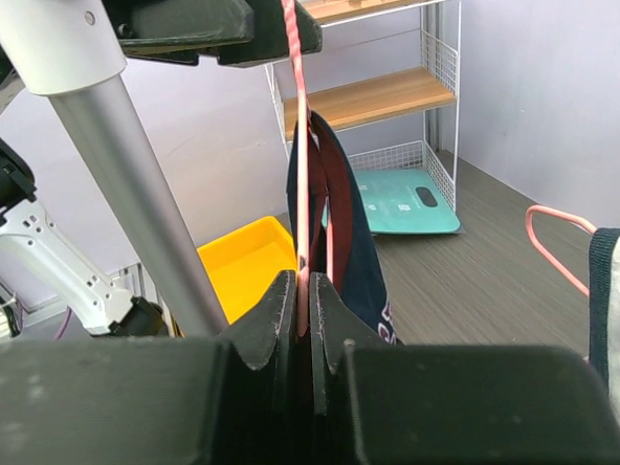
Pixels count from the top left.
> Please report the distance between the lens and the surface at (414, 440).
That's 3.0 centimeters.
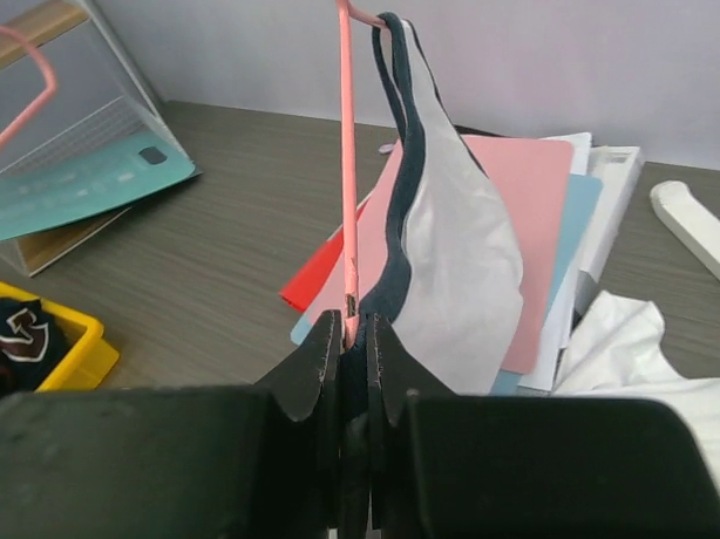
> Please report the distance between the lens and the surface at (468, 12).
That's 50.9 centimeters.
